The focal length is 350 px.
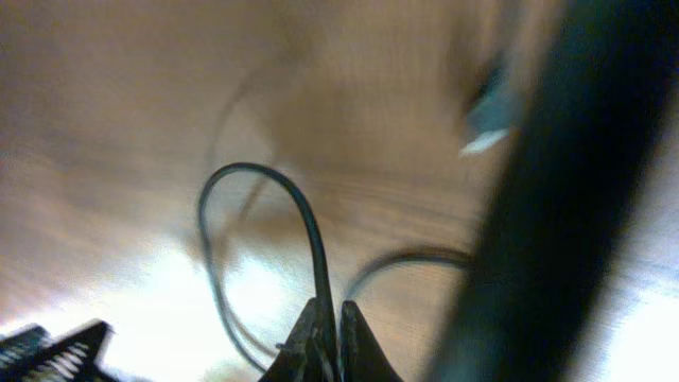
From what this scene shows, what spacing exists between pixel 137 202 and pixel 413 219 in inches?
11.34

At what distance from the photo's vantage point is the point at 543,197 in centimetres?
18.8

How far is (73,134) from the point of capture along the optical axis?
1.231ft

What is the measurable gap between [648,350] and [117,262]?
48.3cm

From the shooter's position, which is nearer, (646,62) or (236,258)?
(646,62)

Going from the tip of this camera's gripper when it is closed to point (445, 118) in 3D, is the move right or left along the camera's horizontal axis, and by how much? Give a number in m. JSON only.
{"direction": "right", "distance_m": 0.063}

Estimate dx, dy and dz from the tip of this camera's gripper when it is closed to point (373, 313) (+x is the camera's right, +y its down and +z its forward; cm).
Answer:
(2.8, 5.8, 16.5)

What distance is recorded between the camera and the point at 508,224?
7.86 inches

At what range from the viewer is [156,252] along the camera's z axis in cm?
36.4

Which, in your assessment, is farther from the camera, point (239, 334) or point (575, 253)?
point (239, 334)

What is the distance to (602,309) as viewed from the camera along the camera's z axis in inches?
7.47

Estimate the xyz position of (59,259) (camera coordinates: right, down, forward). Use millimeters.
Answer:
(-382, 95, 471)

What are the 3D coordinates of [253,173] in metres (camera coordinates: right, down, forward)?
(-0.067, -0.014, 0.276)

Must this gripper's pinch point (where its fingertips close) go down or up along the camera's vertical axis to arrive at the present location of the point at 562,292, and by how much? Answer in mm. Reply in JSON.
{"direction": "down", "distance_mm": 24}

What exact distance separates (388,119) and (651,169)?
0.439ft

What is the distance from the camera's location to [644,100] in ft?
0.520

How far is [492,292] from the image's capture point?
0.704ft

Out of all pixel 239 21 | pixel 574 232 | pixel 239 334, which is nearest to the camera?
pixel 574 232

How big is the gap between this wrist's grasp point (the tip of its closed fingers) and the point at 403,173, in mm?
140

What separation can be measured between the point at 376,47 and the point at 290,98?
70mm

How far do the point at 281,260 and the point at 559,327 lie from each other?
19.8 centimetres

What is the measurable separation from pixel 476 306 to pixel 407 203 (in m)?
0.080

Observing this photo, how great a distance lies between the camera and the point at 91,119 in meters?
0.353

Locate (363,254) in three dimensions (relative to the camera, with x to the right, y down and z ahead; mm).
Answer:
(19, 46, 250)

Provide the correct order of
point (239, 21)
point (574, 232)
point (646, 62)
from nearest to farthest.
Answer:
1. point (646, 62)
2. point (574, 232)
3. point (239, 21)

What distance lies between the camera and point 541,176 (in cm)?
18.6

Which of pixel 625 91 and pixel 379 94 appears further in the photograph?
pixel 379 94
